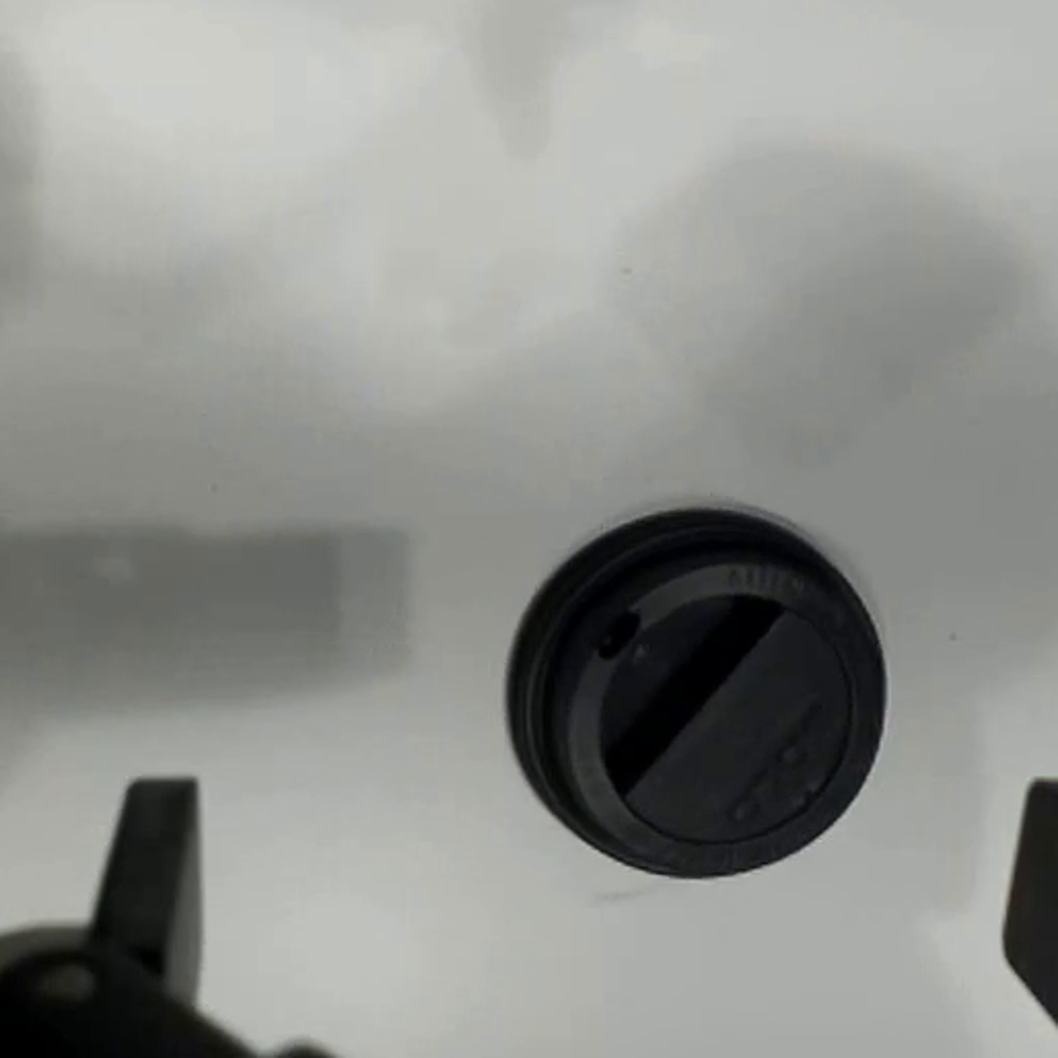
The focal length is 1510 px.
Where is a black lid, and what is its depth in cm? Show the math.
Location: (694, 667)
Edges: (509, 693), (884, 693)
Span in the image = 884 - 509 = 375 px
Physical span ≈ 7.5 cm
Depth = focal length · physical span / span in the image = 1510 · 7.5 / 375 = 30.2 cm
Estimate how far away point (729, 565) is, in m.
0.294
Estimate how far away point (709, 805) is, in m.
0.305
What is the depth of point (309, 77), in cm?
28.2
